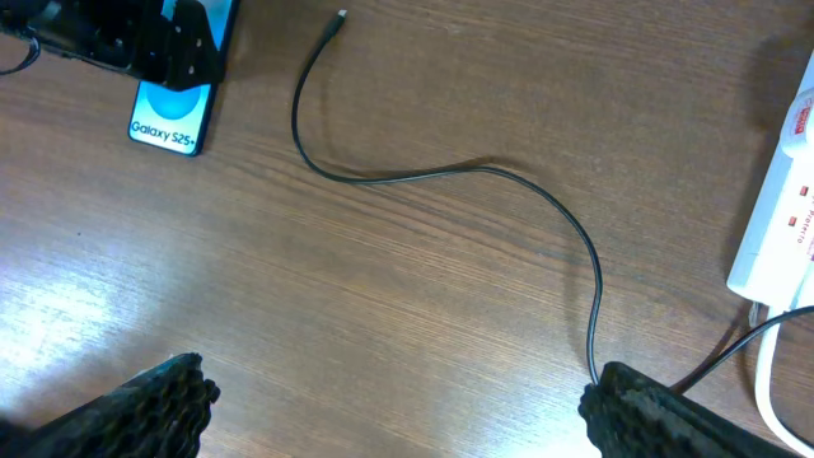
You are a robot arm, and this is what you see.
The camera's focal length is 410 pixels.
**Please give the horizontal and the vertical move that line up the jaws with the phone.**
left 0.22m / up 0.01m

